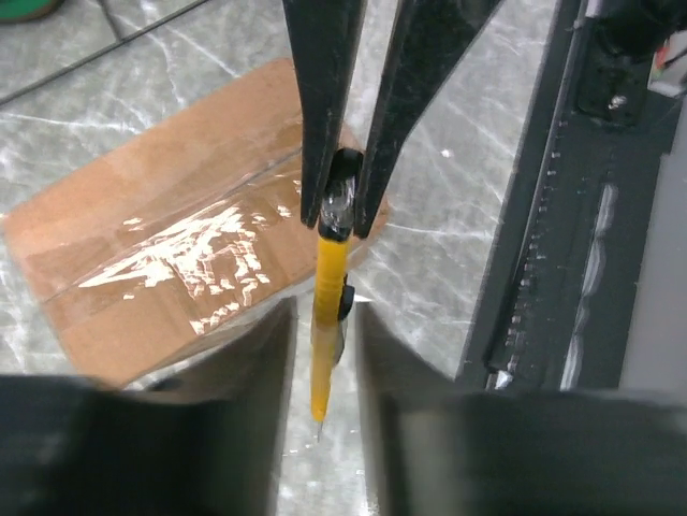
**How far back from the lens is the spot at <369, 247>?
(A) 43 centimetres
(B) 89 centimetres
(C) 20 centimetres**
A

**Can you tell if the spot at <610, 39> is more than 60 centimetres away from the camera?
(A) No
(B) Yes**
A

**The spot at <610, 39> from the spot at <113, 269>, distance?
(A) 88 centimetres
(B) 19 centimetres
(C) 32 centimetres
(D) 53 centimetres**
D

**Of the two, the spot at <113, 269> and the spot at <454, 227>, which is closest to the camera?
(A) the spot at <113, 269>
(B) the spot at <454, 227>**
A

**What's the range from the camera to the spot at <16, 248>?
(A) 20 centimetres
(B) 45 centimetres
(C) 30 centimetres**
A

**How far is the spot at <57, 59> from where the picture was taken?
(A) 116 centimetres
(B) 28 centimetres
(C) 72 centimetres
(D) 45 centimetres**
D

